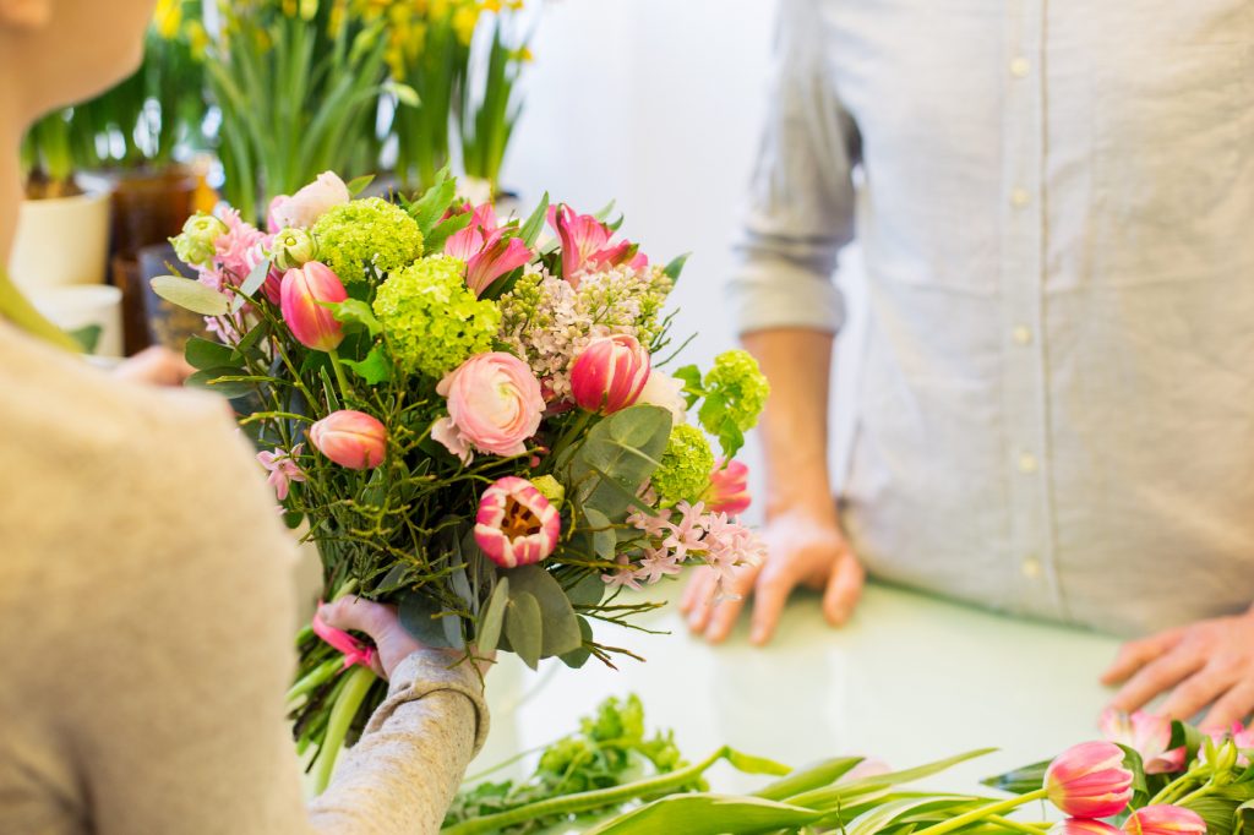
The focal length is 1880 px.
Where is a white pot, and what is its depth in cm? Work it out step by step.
Location: (61, 243)
Edges: (12, 277), (108, 207)
Span in pixels = √((108 − 12)² + (277 − 207)²) = 119 px
Physical span ≈ 11.8 cm
Depth = focal length × physical span / span in pixels = 1880 × 11.8 / 119 = 186.4 cm
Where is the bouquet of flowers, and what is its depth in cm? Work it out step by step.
Location: (464, 424)
Edges: (178, 239), (725, 574)
Span in pixels = √((725 − 178)² + (574 − 239)²) = 641 px
Physical span ≈ 35.8 cm
Depth = focal length × physical span / span in pixels = 1880 × 35.8 / 641 = 105.0 cm
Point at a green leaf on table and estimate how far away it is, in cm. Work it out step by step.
Location: (709, 817)
Edges: (585, 834), (822, 812)
Span in pixels = √((822 − 585)² + (834 − 812)²) = 238 px
Physical span ≈ 14.0 cm
Depth = focal length × physical span / span in pixels = 1880 × 14.0 / 238 = 110.6 cm
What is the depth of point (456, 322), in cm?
99.0
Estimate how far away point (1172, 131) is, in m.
1.492
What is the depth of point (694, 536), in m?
1.064
